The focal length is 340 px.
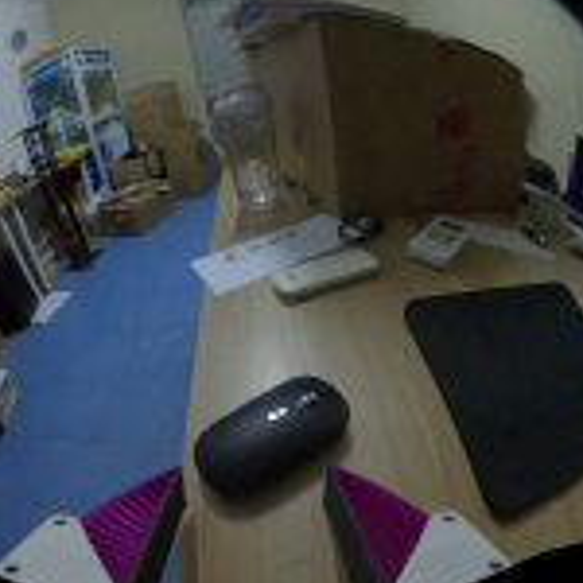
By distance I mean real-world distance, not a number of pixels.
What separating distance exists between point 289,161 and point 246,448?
1.807 feet

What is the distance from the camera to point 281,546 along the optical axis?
0.15 meters

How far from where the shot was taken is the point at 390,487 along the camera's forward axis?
0.582ft

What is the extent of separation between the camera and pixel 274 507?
0.563ft

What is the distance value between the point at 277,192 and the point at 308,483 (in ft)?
1.53

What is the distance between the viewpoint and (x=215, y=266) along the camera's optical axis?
407 millimetres

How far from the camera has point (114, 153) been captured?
106.75 inches

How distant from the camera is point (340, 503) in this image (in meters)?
0.11

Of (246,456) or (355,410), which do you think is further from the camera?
(355,410)

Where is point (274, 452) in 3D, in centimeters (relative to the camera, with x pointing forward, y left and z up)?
(17.8, 0.8, -9.1)

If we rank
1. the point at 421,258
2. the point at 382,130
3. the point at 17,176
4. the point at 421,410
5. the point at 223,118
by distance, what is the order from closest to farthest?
the point at 421,410
the point at 421,258
the point at 382,130
the point at 223,118
the point at 17,176

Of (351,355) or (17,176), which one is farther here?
(17,176)

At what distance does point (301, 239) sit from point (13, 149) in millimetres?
3020

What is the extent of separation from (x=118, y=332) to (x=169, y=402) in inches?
22.09

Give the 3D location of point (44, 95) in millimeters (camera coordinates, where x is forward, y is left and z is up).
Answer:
(2063, 2113, 1955)

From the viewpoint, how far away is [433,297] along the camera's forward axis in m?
0.32

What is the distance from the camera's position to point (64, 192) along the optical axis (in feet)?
6.49

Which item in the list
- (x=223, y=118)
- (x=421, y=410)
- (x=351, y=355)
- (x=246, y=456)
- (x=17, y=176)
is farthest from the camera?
(x=17, y=176)

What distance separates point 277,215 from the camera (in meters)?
0.52

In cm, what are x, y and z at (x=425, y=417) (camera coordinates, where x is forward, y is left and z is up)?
(21.8, -9.9, -8.6)

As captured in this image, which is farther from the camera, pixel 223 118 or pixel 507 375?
pixel 223 118

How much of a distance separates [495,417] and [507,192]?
1.588 ft

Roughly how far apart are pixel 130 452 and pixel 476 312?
108.7 cm
